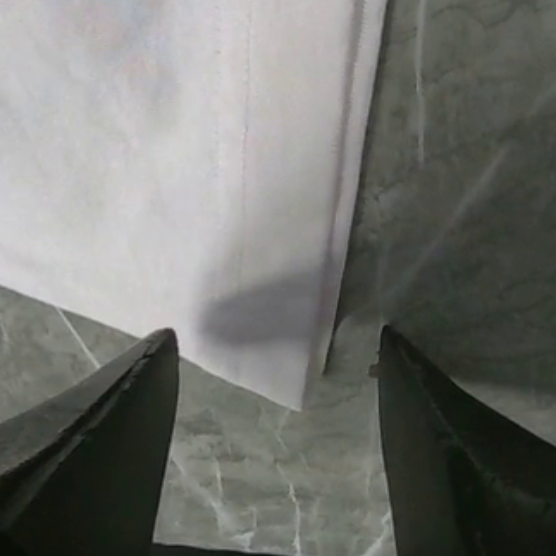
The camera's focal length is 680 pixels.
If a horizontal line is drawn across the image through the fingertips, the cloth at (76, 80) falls above it.
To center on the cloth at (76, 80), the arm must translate left.
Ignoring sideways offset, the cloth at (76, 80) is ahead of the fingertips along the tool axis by 0.04 m.
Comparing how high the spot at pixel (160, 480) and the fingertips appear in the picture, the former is lower.
